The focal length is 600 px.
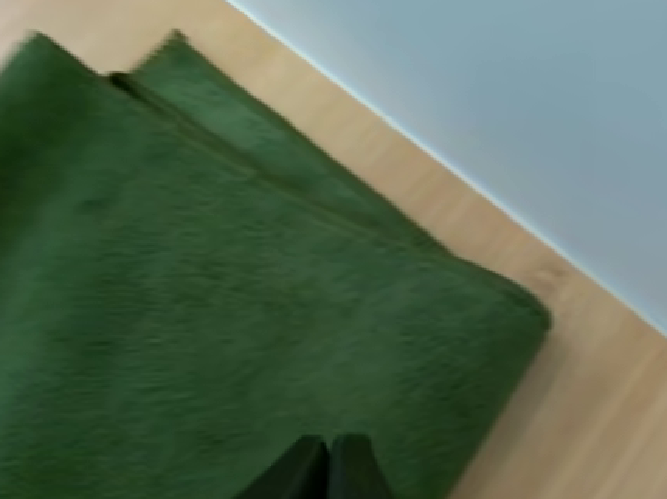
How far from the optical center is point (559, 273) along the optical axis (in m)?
0.194

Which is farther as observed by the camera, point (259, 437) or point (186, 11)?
point (186, 11)

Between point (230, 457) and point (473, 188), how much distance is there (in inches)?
4.71

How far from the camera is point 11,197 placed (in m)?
0.221

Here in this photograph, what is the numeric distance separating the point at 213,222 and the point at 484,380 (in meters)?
0.103

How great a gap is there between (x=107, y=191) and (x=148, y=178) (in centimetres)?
1.4

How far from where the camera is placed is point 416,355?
0.182 metres

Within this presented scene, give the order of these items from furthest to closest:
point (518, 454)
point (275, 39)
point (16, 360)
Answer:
point (275, 39), point (16, 360), point (518, 454)

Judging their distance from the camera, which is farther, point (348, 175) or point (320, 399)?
point (348, 175)

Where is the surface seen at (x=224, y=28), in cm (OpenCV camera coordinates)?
(-4.3, -8.8, 25.3)

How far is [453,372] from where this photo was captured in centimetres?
17.9

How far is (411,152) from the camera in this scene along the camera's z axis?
0.719 feet

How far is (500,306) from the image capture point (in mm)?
183

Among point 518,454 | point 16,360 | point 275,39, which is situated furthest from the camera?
point 275,39

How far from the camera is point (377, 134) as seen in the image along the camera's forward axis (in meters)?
0.224

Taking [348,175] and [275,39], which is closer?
[348,175]

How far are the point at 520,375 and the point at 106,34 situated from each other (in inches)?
8.23

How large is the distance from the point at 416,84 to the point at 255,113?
63mm

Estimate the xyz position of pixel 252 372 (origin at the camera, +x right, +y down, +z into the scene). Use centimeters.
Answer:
(-2.5, 3.8, 18.7)

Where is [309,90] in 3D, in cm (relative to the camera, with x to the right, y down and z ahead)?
(-0.8, -6.0, 23.5)

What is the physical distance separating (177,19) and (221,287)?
0.123 meters

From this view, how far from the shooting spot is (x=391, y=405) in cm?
17.8

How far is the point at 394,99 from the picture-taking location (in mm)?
218
